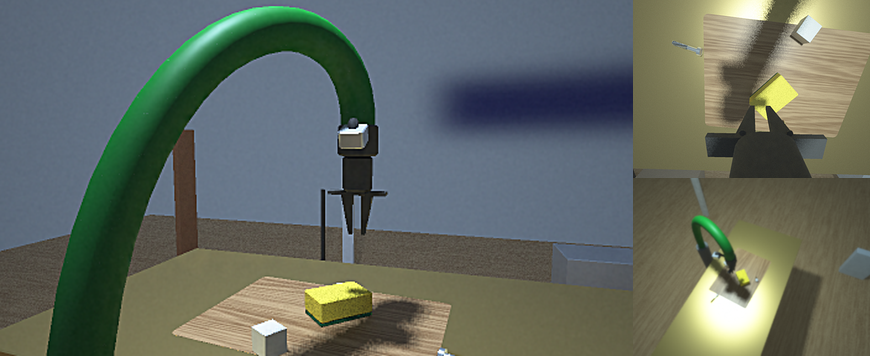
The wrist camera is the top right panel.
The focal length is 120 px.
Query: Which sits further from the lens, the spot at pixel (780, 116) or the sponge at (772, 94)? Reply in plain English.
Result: When the sponge at (772, 94) and the spot at pixel (780, 116) are compared by camera distance, the farther is the spot at pixel (780, 116).
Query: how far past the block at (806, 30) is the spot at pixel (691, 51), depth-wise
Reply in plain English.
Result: The additional distance from the camera to the spot at pixel (691, 51), beyond the block at (806, 30), is 1.9 in.
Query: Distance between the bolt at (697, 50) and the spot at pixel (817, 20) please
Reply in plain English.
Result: The real-world distance between the bolt at (697, 50) and the spot at pixel (817, 20) is approximately 10.6 in.
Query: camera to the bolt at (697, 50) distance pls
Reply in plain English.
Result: The distance from the camera to the bolt at (697, 50) comes out to 10.0 in.
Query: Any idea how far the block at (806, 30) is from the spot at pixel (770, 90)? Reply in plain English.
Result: Measured in 3D, the distance from the block at (806, 30) to the spot at pixel (770, 90) is 5.5 in.
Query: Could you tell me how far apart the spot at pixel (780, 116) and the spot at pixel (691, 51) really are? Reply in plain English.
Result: The distance from the spot at pixel (780, 116) to the spot at pixel (691, 51) is 11.1 in.
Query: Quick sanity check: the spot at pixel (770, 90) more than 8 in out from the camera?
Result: yes
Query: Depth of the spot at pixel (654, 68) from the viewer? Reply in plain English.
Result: The spot at pixel (654, 68) sits 11.2 in from the camera.
